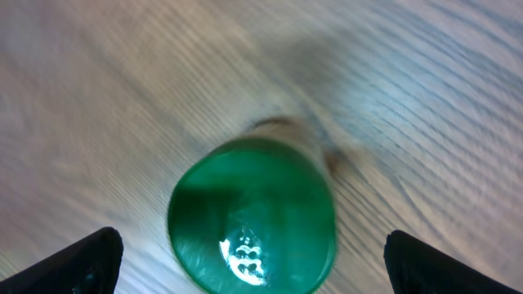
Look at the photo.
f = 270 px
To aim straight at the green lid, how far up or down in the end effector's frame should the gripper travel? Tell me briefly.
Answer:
1 centimetre up relative to the gripper axis.
